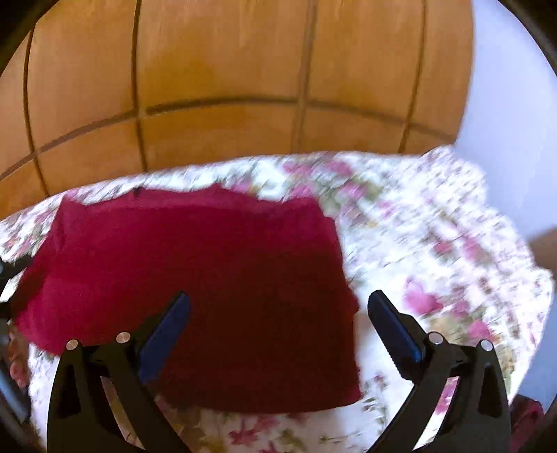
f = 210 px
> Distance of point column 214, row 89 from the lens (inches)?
14.4 in
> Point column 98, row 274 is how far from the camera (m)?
0.161 m
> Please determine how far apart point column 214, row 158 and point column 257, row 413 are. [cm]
49.0 cm
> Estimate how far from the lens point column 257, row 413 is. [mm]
113 mm
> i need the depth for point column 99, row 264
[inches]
6.6 in
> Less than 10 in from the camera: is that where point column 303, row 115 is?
No
